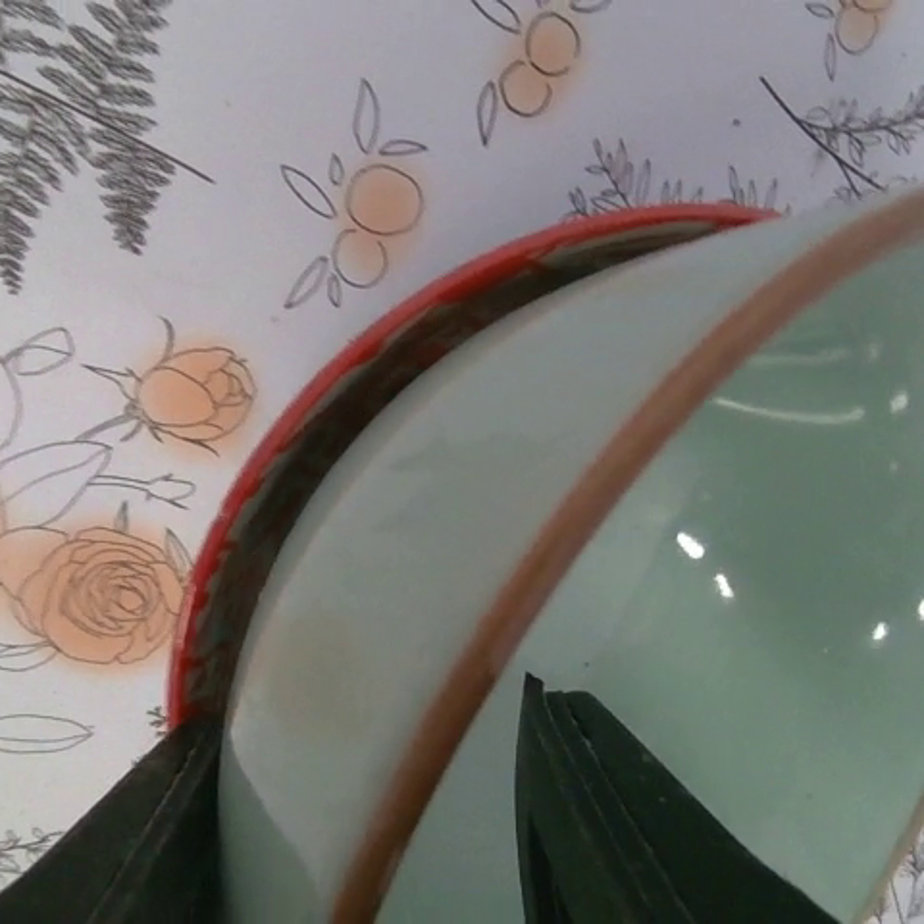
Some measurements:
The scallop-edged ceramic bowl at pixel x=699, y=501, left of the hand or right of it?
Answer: right
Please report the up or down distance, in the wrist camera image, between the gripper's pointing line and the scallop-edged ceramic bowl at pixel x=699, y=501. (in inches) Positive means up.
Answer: 0.2
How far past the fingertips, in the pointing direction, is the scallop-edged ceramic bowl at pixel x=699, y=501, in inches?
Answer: 2.3
